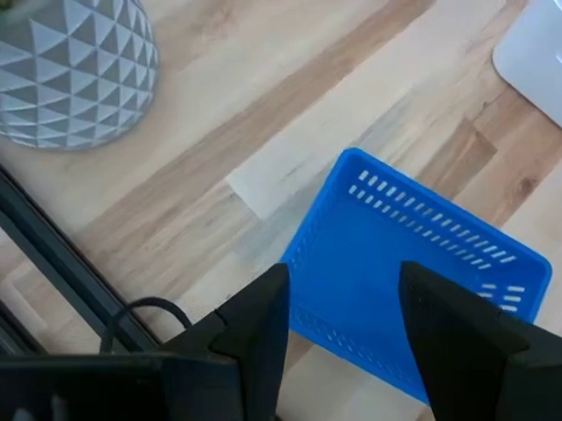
In this picture, how far from the camera is the spot at pixel [254, 164]?
(A) 16.8 inches (B) 11.3 inches

(B) 11.3 inches

What is the distance between the camera and the spot at pixel [240, 197]?
(A) 5.3 inches (B) 11.1 inches (C) 2.6 inches (D) 23.0 inches

(B) 11.1 inches

What distance separates the spot at pixel [386, 131] from the camera?
(A) 24.4 inches (B) 11.8 inches (C) 50.5 inches (D) 104.5 inches

(B) 11.8 inches

Taking depth into account, what's the distance between the spot at pixel [66, 195] and the spot at pixel [269, 194]?
(A) 3.5 inches (B) 5.6 inches

(B) 5.6 inches

Depth estimate for the spot at pixel [233, 173], please.
(A) 11.2 inches (B) 5.4 inches

(A) 11.2 inches

camera to the spot at pixel [66, 195] distance pls
(A) 20.0 inches (B) 37.3 inches (C) 10.8 inches

(C) 10.8 inches

